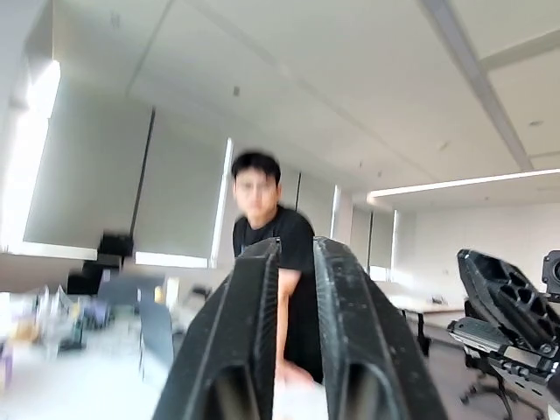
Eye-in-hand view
Who is nearer to the camera, the spot at pixel (x=276, y=181) or the spot at pixel (x=358, y=275)?
spot at pixel (x=358, y=275)
The spot at pixel (x=40, y=341) is it farther from camera than the spot at pixel (x=351, y=264)? (yes/no)
yes
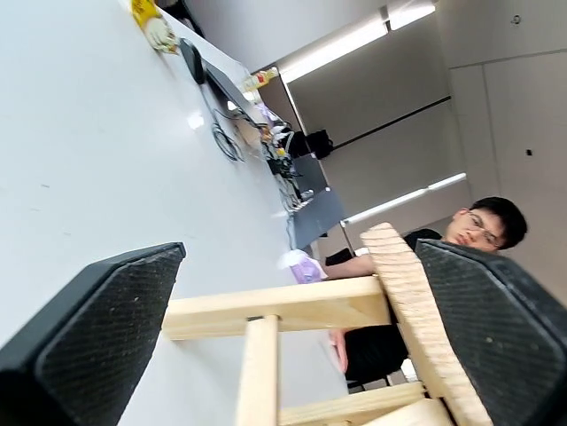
Who is nearer to the camera, the spot at pixel (x=165, y=57) or the spot at pixel (x=64, y=117)?
spot at pixel (x=64, y=117)
The spot at pixel (x=288, y=246) is it farther from camera than the spot at pixel (x=57, y=122)? (yes/no)
yes
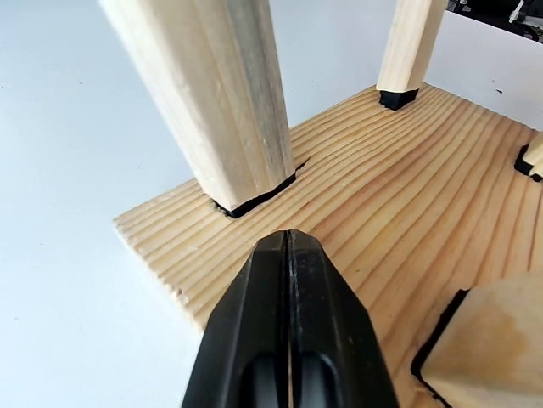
Who is nearer to the camera, the spot at pixel (x=271, y=106) or the spot at pixel (x=455, y=115)?
spot at pixel (x=271, y=106)
The spot at pixel (x=232, y=190) is it farther from camera than the spot at pixel (x=327, y=151)? (yes/no)
no
